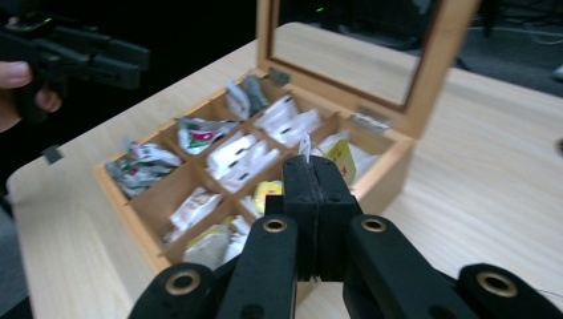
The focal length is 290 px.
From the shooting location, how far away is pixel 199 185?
30.1cm

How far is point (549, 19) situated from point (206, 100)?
2212 millimetres

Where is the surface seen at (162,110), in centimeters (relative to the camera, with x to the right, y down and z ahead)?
(-19.8, -8.0, 48.2)

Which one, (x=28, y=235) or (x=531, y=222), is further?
(x=28, y=235)

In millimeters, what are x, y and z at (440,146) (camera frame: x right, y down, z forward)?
(189, -14, 342)

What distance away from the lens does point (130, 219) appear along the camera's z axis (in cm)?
24.3

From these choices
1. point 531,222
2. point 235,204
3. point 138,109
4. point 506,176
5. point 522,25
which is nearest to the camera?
point 235,204

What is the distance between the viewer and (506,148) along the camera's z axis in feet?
1.067

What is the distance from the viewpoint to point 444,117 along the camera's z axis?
37.4 centimetres

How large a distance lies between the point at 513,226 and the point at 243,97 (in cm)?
29.2

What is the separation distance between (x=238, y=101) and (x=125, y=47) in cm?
13.6

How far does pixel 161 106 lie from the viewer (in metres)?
0.491

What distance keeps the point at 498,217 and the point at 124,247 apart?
382mm

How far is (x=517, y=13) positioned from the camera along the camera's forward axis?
1.747m

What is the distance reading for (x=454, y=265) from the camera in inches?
9.82

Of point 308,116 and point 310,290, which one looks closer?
point 310,290

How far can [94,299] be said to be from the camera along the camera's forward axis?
278 mm
